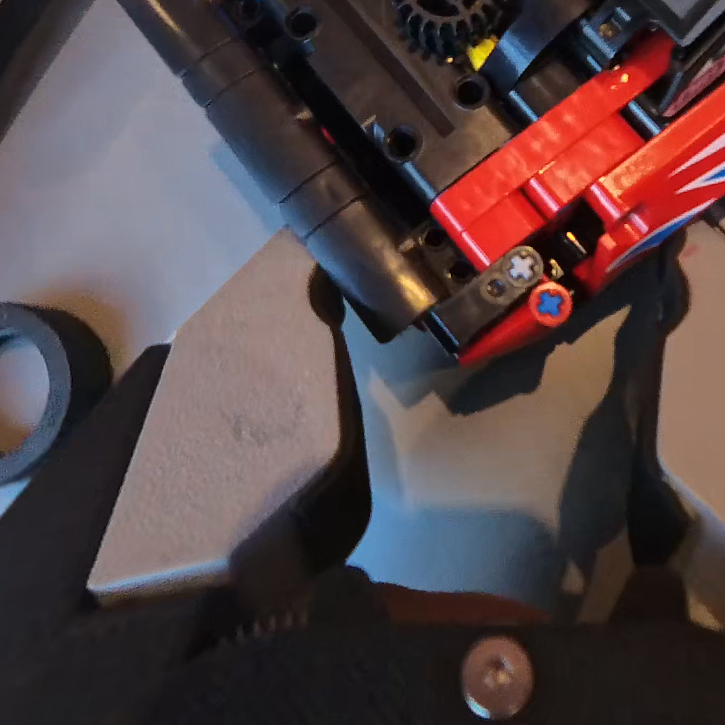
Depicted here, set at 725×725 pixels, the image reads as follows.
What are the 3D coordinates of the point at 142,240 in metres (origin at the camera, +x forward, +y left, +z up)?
(0.173, 0.055, 0.035)

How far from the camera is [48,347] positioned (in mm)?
162

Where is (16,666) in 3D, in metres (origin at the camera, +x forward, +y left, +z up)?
(0.068, 0.029, -0.026)

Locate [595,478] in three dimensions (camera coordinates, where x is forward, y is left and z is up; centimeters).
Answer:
(14.2, -5.7, -2.7)

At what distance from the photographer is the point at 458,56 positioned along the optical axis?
10.1cm

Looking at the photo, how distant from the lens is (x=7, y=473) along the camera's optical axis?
16.3cm

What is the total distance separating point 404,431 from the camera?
0.506ft

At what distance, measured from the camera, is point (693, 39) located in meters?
0.081

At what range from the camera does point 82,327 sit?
17.2 cm

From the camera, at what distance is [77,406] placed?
16.3cm

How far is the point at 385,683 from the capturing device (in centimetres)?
5.6

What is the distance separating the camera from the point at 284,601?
78 millimetres
